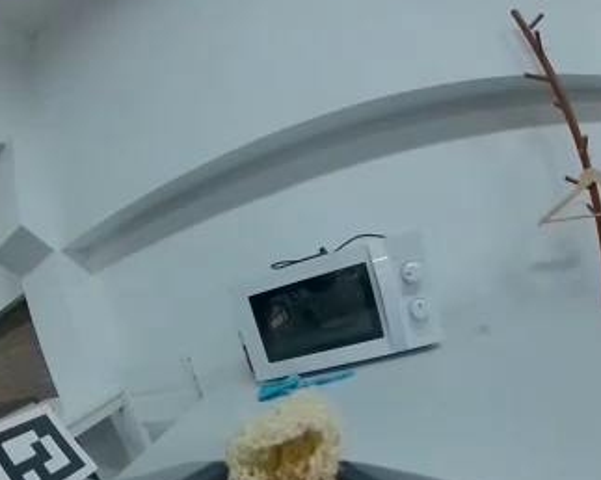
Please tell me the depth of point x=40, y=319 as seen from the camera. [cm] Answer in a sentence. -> Measured from the camera, point x=40, y=319 is 110.5 cm away.
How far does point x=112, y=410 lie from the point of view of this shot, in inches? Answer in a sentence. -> The distance from the camera to point x=112, y=410 is 32.4 in.
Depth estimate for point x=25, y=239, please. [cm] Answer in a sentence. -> The range from the camera to point x=25, y=239 is 102.7 cm.
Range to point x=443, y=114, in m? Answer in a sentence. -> Along the camera's viewing axis, point x=443, y=114 is 1.056 m out.
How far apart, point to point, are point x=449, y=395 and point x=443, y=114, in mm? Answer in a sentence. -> Between point x=449, y=395 and point x=443, y=114, the distance is 1062 mm.
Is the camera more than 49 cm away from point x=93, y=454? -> Yes.
